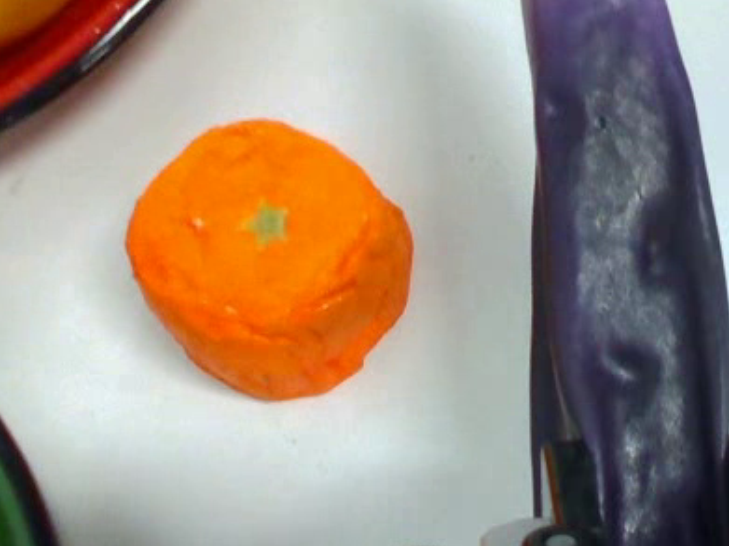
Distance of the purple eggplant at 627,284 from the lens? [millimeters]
195 millimeters
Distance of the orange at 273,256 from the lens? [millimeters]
236 millimeters
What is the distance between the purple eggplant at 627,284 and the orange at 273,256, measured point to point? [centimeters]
8.0 centimeters
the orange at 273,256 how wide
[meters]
0.063 meters
